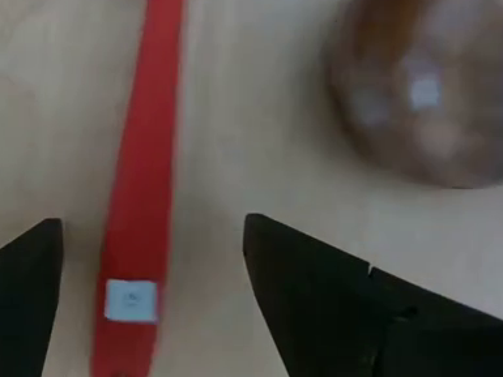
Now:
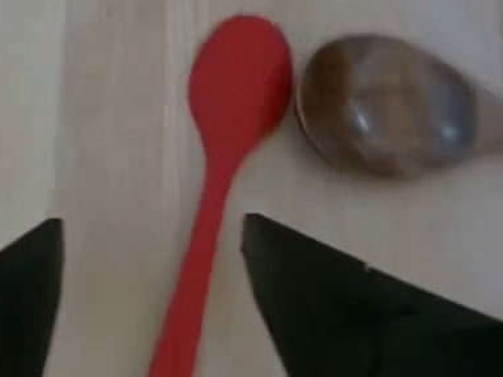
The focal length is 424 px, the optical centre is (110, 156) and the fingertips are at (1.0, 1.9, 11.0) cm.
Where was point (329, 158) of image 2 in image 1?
[365, 138]
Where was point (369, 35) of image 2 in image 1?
out of view
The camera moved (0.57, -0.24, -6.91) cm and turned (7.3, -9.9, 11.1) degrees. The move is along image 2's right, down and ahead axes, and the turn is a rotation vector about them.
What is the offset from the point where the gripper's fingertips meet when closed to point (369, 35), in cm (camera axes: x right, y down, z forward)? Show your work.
Same point in image 1: out of view, so can't triangulate
Depth by eye: about 17.0 cm
Right of the camera = (x - centre x) * depth / focal length = (369 - 110) * 17.0 / 424 = 10.4 cm
Down from the camera = (y - centre y) * depth / focal length = (35 - 156) * 17.0 / 424 = -4.9 cm
From the fingertips = (right, down, depth) - fingertips = (10.4, -4.9, 17.0) - (1.0, 1.9, 11.0) = (9.4, -6.8, 6.0) cm
Between the fingers? no
